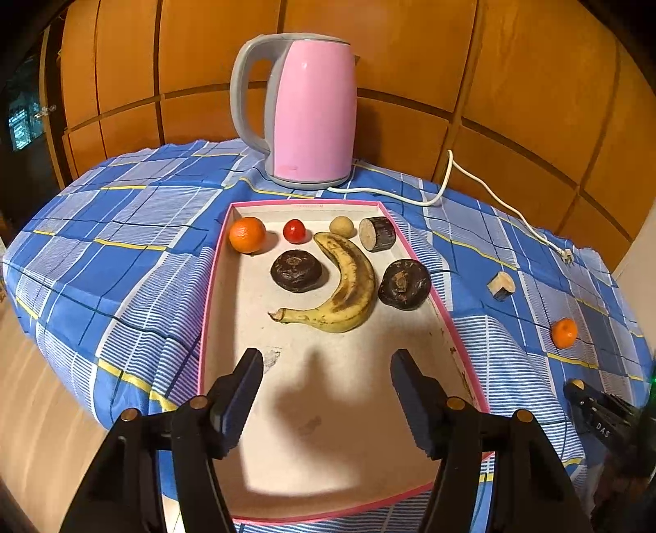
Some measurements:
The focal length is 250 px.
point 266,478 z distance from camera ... 0.12 m
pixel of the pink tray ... 445,315
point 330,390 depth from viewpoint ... 0.17 m
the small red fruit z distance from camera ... 0.26 m
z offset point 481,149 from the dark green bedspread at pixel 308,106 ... no dark green bedspread visible
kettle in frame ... yes
